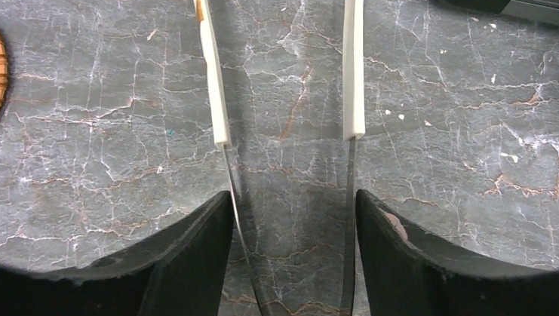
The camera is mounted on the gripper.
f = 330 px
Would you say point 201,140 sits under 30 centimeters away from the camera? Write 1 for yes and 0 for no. 1
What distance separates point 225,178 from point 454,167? 11.3 centimeters
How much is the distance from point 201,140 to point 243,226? 4.6 centimeters
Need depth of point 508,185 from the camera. 15.4 centimeters
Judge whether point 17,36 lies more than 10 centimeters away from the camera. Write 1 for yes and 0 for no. 1
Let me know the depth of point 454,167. 15.7 centimeters
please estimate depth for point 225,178 15.7 centimeters
